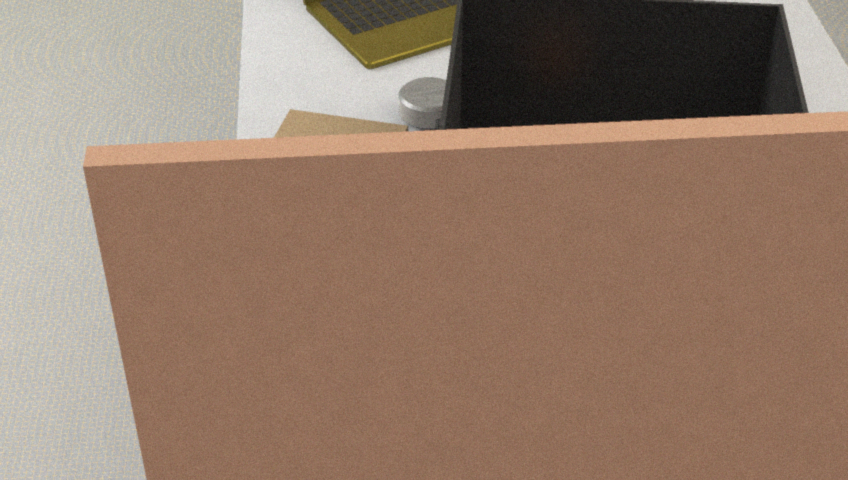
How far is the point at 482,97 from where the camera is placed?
1752 millimetres

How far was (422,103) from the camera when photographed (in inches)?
70.64

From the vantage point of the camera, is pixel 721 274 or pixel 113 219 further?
pixel 721 274

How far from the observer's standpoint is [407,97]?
180.6 centimetres

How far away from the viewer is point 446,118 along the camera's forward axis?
145.2cm

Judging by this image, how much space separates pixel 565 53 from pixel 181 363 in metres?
0.959

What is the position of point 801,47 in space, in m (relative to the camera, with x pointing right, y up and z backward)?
(0.562, 0.287, -1.972)

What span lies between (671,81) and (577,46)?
0.132 metres

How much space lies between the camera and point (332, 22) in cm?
200.5

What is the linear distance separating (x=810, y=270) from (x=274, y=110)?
1.110 meters

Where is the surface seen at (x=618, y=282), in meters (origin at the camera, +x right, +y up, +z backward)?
(0.124, -0.027, -0.845)

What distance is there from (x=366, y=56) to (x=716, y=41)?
1.717ft

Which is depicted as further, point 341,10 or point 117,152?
point 341,10

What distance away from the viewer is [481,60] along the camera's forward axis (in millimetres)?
1716

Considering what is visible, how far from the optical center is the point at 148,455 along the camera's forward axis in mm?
912

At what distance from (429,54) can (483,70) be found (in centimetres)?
24.8

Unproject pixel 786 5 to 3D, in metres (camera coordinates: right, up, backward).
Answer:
(0.566, 0.366, -2.069)

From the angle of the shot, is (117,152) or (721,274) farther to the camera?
(721,274)

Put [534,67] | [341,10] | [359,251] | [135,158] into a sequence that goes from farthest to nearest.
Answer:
[341,10] > [534,67] > [359,251] > [135,158]

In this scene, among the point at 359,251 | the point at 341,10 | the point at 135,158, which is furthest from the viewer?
the point at 341,10

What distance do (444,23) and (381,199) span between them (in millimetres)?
1254

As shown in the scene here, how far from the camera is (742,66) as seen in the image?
168.6cm

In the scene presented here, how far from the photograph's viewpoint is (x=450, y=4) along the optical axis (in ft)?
6.709
